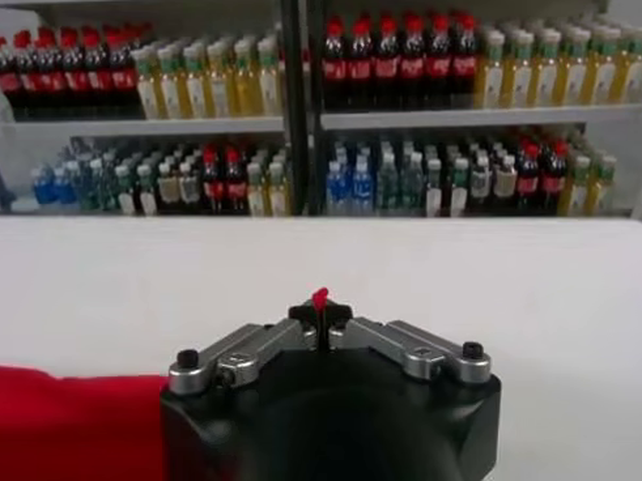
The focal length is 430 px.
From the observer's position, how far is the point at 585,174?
124.3 centimetres

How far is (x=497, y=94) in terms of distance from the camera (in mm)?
1195

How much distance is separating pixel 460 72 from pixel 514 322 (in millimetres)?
1006

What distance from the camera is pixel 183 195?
4.601ft

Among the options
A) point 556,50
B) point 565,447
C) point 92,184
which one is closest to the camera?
point 565,447

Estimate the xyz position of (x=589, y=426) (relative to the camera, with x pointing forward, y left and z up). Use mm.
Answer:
(266, -169, -118)

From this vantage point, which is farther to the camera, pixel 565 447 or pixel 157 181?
pixel 157 181

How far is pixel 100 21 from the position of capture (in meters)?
1.500

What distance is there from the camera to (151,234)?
51.6 centimetres

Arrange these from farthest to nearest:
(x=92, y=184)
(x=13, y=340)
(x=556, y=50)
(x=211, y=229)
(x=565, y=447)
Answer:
1. (x=92, y=184)
2. (x=556, y=50)
3. (x=211, y=229)
4. (x=13, y=340)
5. (x=565, y=447)

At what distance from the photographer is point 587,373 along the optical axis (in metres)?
0.303

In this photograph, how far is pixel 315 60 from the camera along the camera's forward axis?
1.230m

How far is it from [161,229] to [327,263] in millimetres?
216

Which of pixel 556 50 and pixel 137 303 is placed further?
pixel 556 50

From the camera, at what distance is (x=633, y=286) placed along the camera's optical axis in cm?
38.3

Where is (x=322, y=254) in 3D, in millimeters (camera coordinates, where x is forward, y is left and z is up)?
(460, -1, -15)

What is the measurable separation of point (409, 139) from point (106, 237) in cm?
114.1

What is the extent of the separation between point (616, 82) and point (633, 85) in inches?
1.79

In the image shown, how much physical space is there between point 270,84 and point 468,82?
0.560m

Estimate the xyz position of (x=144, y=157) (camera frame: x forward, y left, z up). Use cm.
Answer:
(152.3, 61.5, 28.8)

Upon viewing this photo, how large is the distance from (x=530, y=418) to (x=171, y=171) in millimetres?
1315

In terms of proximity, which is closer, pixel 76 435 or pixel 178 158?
pixel 76 435

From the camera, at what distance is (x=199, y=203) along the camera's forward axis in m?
1.427
